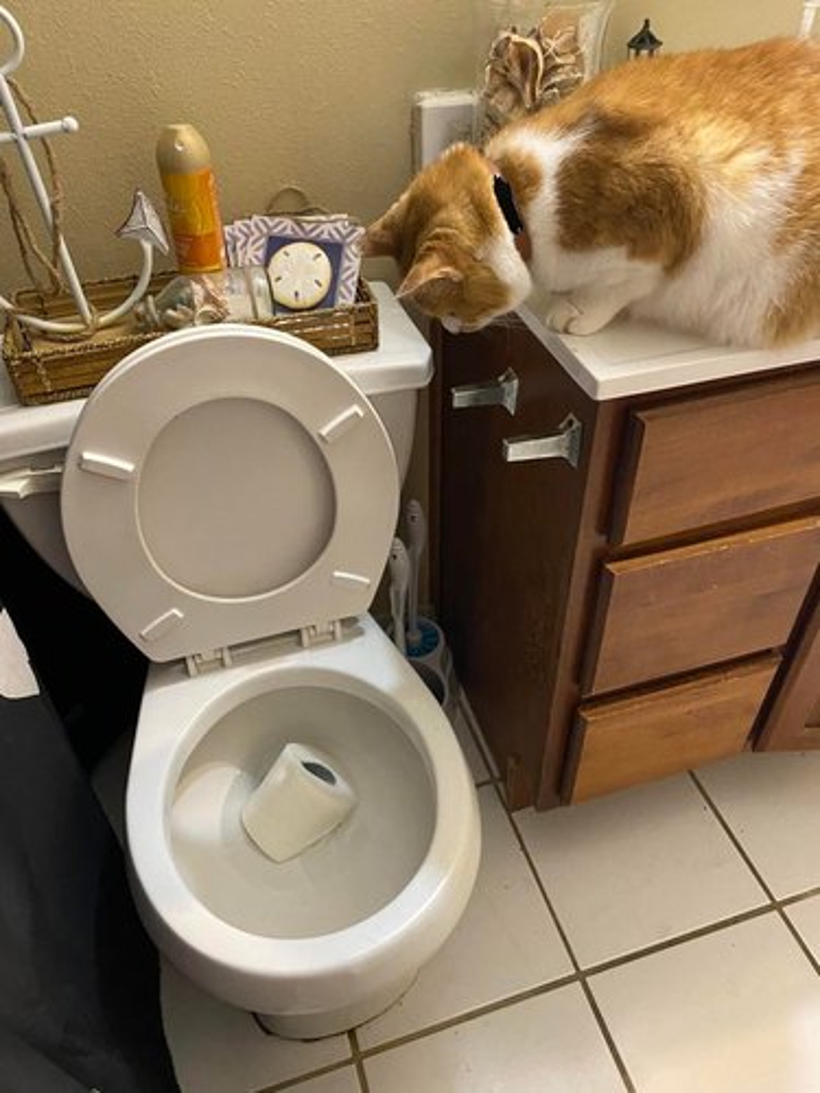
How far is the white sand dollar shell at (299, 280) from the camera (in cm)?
83.6
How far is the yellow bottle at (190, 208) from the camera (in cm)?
82.0
